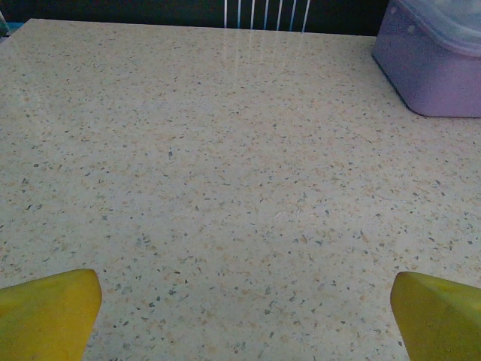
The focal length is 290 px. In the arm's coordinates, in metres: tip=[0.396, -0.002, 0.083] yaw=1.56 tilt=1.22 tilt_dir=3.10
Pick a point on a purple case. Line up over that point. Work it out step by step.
Purple case: pixel (426, 52)
Spot straight below the gripper: (234, 345)
Error right in the image ≈ 0.162 m
Error up in the image ≈ 0.224 m
Image right, in the arm's axes = (cos(yaw), sin(yaw)) = (cos(1.56), sin(1.56)) = (0.011, 1.000)
Image up, in the arm's axes = (-sin(yaw), cos(yaw)) = (-1.000, 0.011)
Move = error right × image right + error up × image up = 0.162 × (0.011, 1.000) + 0.224 × (-1.000, 0.011) = (-0.222, 0.164) m
New position = tip + move = (0.396, -0.002) + (-0.222, 0.164) = (0.174, 0.162) m
Length of the move = √((-0.222)² + 0.164²) = 0.276 m
Lined up before the move (within 0.02 m)? 0.276 ≥ 0.02, so no
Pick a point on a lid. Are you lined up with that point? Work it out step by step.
Lid: pixel (452, 22)
Spot straight below the gripper: (234, 345)
Error right in the image ≈ 0.166 m
Error up in the image ≈ 0.218 m
Image right, in the arm's axes = (cos(yaw), sin(yaw)) = (cos(1.56), sin(1.56)) = (0.011, 1.000)
Image up, in the arm's axes = (-sin(yaw), cos(yaw)) = (-1.000, 0.011)
Move = error right × image right + error up × image up = 0.166 × (0.011, 1.000) + 0.218 × (-1.000, 0.011) = (-0.216, 0.168) m
New position = tip + move = (0.396, -0.002) + (-0.216, 0.168) = (0.180, 0.166) m
Length of the move = √((-0.216)² + 0.168²) = 0.274 m
Lined up (within 0.02 m)? 0.274 ≥ 0.02, so no
